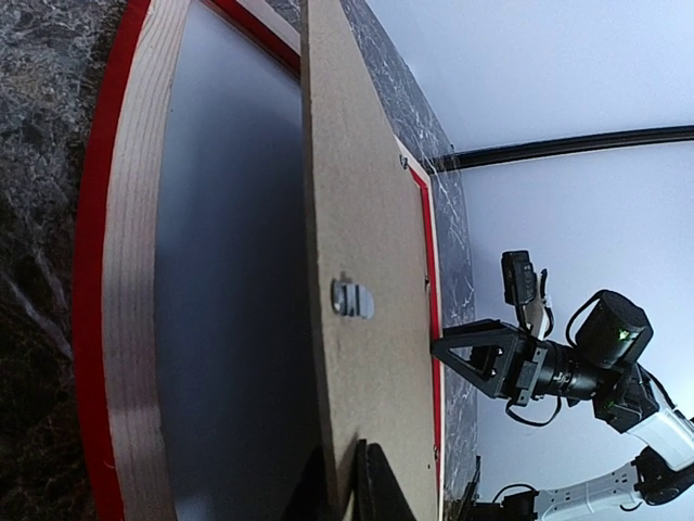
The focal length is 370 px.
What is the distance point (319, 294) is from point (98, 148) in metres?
0.075

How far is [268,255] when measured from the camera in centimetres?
16.2

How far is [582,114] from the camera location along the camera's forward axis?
0.626 m

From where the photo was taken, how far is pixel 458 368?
13.28 inches

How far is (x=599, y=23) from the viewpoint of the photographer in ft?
1.189

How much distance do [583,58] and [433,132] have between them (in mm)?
297

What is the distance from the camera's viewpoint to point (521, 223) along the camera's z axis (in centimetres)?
80.2

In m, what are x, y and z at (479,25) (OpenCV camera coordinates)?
(0.194, -0.322, 0.412)

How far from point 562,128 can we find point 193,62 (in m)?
0.829

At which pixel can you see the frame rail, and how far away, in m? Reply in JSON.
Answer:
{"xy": [130, 271], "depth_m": 0.091}

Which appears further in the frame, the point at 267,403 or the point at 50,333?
the point at 267,403

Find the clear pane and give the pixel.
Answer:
(228,282)

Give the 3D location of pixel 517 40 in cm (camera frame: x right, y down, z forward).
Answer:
(26.4, -32.4, 43.5)

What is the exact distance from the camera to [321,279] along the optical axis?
3.03 inches

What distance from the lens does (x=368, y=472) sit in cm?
7.4

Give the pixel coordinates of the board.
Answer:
(369, 217)

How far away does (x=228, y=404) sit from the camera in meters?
0.128

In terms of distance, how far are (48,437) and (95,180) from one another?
0.070 m

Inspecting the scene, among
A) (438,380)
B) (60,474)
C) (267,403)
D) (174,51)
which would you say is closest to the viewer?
(60,474)
